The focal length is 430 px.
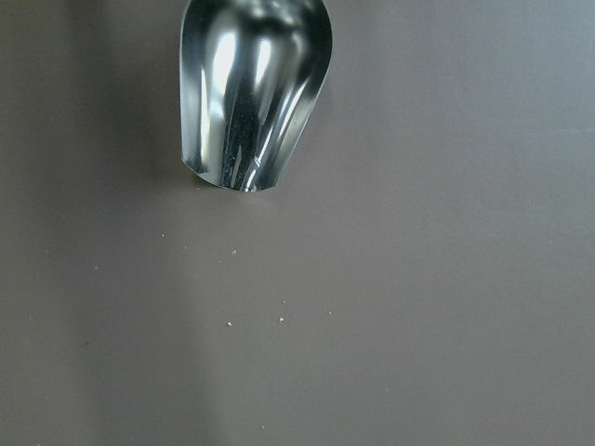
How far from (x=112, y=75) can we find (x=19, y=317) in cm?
18.9

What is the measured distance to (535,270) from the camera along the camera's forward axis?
0.34m

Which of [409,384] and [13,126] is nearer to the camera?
[13,126]

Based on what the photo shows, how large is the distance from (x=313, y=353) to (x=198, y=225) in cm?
13.3

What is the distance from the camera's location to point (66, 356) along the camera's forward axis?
321mm

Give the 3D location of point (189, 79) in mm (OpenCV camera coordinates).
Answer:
(-71, -93, 280)

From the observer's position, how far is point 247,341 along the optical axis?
1.084ft

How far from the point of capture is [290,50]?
0.947 ft

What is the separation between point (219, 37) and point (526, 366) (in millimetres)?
343

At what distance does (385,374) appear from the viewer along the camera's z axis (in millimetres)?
342

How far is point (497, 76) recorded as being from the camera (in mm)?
327

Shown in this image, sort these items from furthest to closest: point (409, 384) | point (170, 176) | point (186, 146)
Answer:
point (409, 384), point (170, 176), point (186, 146)

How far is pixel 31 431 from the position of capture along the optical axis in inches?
12.75

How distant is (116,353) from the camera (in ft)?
1.06

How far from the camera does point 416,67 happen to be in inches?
12.65

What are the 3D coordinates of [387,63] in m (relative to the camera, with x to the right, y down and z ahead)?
(0.066, -0.118, 0.319)

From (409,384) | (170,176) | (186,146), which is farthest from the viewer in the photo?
(409,384)

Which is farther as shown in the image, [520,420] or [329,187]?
[520,420]

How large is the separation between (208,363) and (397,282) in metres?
0.16

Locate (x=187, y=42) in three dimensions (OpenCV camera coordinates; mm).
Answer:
(-71, -114, 273)

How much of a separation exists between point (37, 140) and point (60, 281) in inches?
4.03

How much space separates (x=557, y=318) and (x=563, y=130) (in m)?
0.15

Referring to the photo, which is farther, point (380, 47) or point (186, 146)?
point (380, 47)
